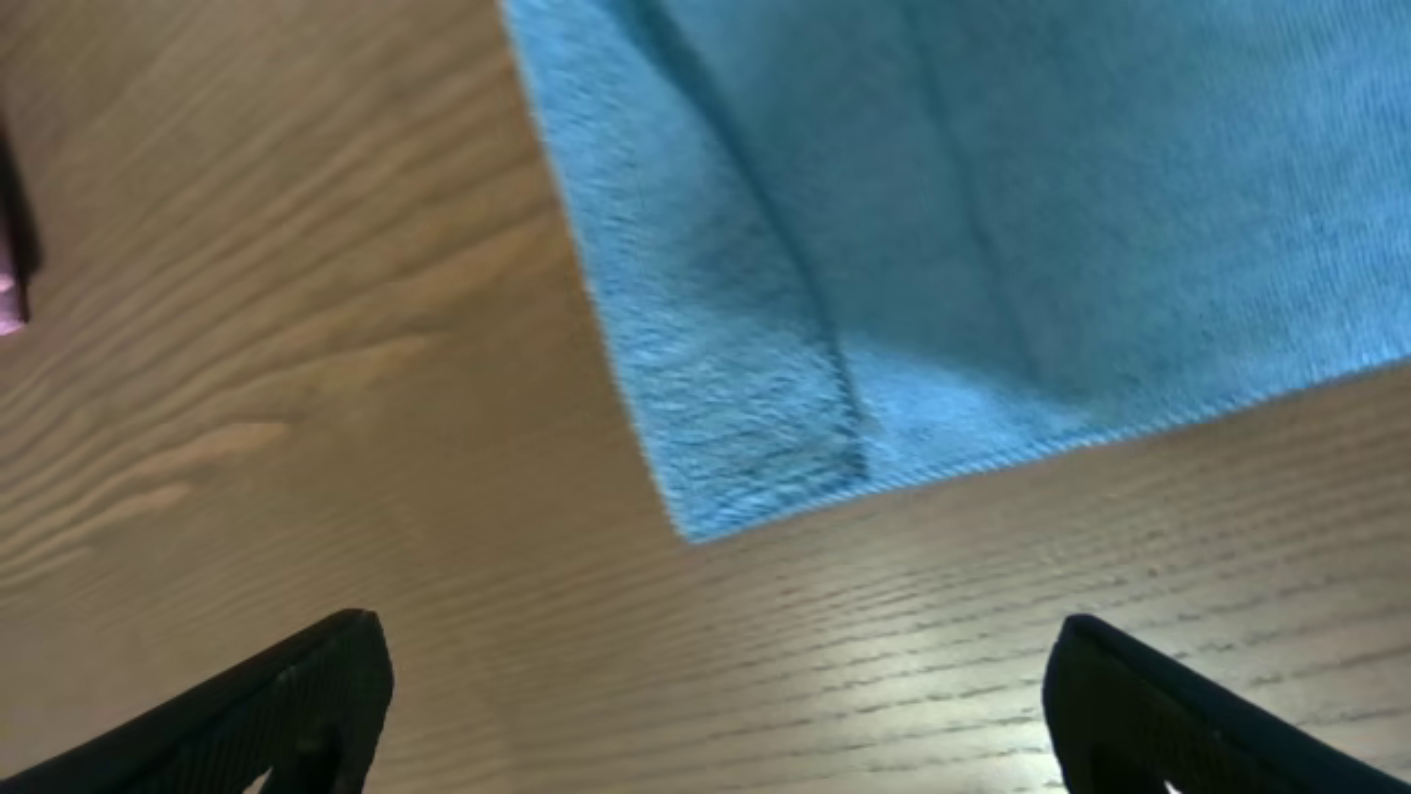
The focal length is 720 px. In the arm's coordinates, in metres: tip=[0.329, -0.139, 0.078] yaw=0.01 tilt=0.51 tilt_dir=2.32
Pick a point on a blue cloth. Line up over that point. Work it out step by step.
Blue cloth: at (986, 232)
Going straight down, the gripper lands at: (833, 507)
Error right in the picture ≈ 0.034 m
Error up in the picture ≈ 0.065 m
Picture right, in the arm's axes = (cos(yaw), sin(yaw)) = (cos(0.01), sin(0.01)) = (1.000, 0.010)
Picture up, in the arm's axes = (-sin(yaw), cos(yaw)) = (-0.010, 1.000)
Move = error right * picture right + error up * picture up = 0.034 * (1.000, 0.010) + 0.065 * (-0.010, 1.000) = (0.033, 0.065) m
New position = tip + move = (0.329, -0.139) + (0.033, 0.065) = (0.362, -0.074) m
Distance to move = sqrt(0.033^2 + 0.065^2) = 0.073 m
Already lined up (within 0.02 m)? 0.073 >= 0.02, so no
